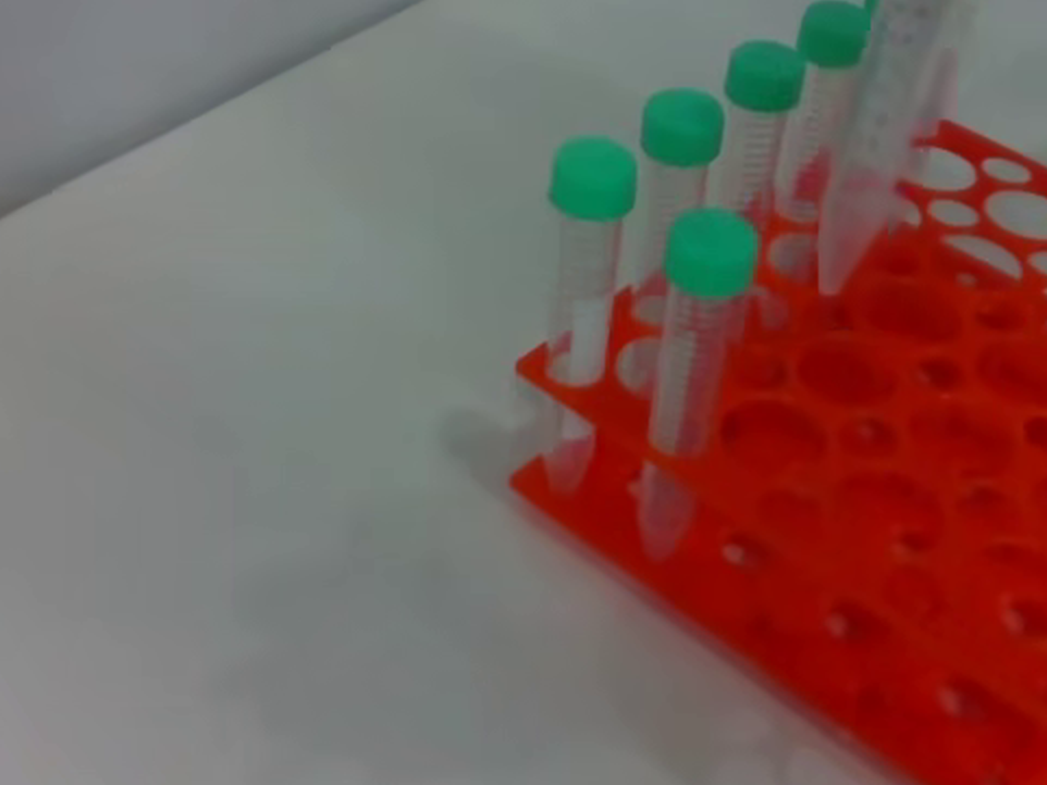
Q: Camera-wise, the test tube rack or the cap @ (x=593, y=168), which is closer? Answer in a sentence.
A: From the camera's viewpoint, the closer of the test tube rack and the cap @ (x=593, y=168) is the cap.
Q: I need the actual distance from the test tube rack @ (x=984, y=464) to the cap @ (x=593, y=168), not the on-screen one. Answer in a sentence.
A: The cap @ (x=593, y=168) lies at a distance from the test tube rack @ (x=984, y=464) of about 14.2 cm.
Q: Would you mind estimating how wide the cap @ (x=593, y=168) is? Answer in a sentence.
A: The width of the cap @ (x=593, y=168) is 1.9 cm.
